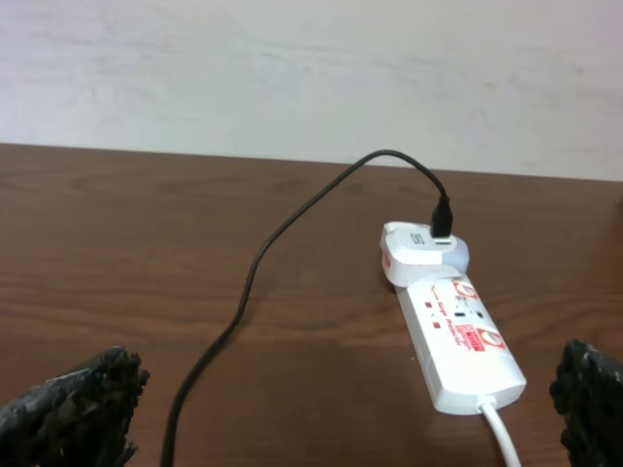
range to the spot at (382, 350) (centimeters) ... 31.7
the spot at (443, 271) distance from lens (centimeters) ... 33.9
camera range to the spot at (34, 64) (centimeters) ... 54.0
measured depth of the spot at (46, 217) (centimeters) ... 44.9
